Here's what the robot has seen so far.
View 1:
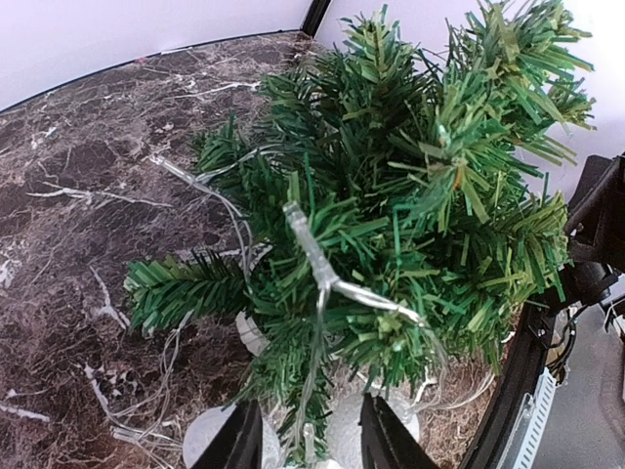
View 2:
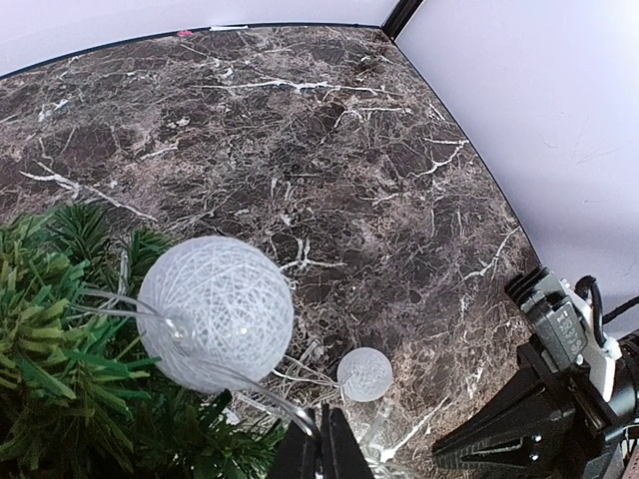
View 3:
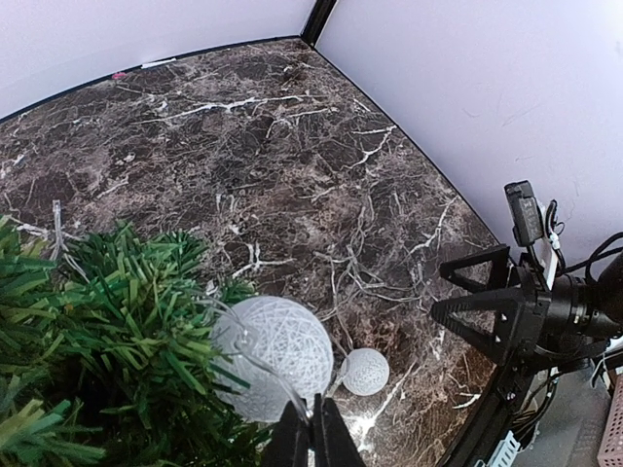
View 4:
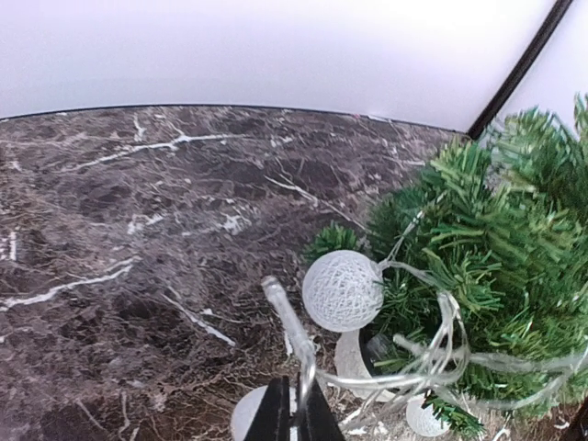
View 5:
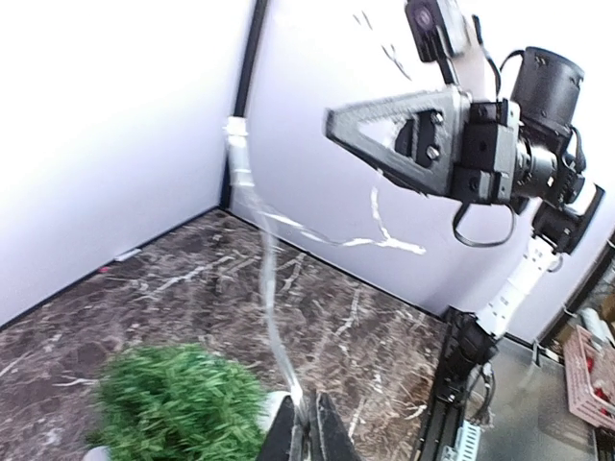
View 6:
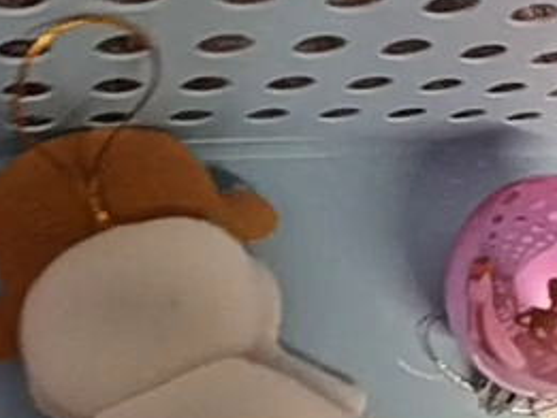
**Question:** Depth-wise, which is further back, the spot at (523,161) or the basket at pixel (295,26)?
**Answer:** the spot at (523,161)

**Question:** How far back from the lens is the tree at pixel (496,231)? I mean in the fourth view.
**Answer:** about 11.7 centimeters

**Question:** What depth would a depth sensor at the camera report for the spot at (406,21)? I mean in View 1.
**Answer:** about 59.6 centimeters

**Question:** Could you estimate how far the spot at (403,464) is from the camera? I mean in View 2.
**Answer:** about 29.4 centimeters

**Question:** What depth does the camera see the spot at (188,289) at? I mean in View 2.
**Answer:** about 10.3 centimeters

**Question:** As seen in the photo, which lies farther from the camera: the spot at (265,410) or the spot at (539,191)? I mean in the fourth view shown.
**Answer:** the spot at (539,191)

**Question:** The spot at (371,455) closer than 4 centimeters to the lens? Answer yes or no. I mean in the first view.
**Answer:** no

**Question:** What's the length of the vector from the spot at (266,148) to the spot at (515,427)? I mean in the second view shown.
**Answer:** about 35.6 centimeters

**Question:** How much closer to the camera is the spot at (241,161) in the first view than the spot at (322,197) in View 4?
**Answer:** 27.2 centimeters

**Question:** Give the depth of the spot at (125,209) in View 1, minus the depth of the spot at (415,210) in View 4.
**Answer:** 14.0 centimeters

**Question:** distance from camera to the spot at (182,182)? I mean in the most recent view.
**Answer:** about 13.9 centimeters

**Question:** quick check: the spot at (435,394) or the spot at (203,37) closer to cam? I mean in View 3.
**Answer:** the spot at (435,394)

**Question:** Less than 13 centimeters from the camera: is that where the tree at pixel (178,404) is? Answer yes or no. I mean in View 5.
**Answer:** no

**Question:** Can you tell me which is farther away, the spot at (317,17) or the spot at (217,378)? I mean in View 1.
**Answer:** the spot at (317,17)

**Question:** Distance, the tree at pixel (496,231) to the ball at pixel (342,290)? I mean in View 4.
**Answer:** about 8.7 centimeters

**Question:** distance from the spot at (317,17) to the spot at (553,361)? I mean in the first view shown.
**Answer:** about 87.6 centimeters

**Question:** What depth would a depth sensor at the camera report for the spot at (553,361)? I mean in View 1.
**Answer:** about 41.5 centimeters

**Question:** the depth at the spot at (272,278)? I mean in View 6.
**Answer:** about 15.1 centimeters

